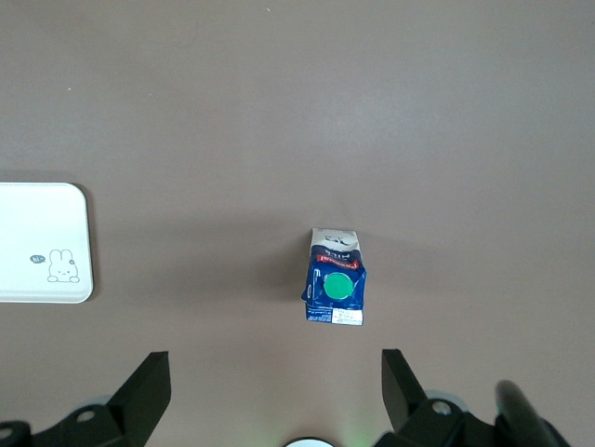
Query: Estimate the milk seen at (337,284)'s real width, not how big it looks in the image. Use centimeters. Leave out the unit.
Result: 7.2
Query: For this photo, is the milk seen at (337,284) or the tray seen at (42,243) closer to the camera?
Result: milk
